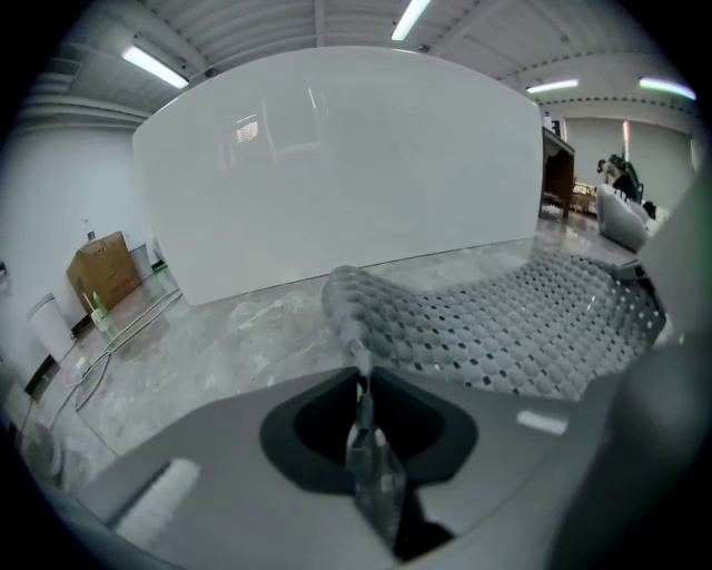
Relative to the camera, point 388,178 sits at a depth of 33.3 centimeters.
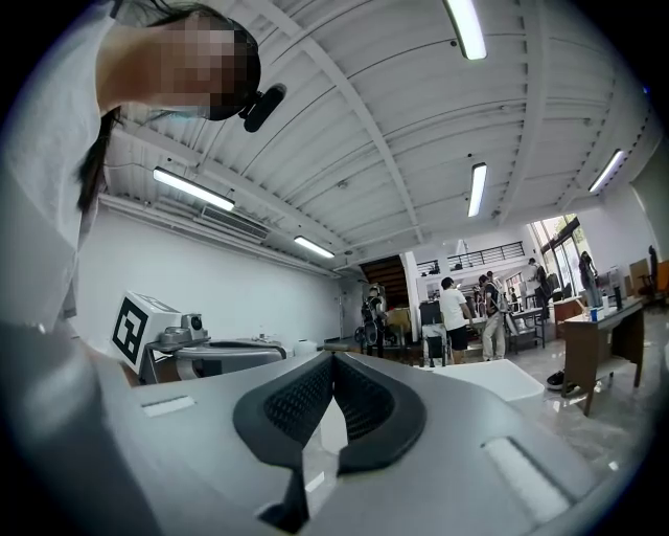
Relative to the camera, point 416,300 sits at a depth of 372.1 centimeters.
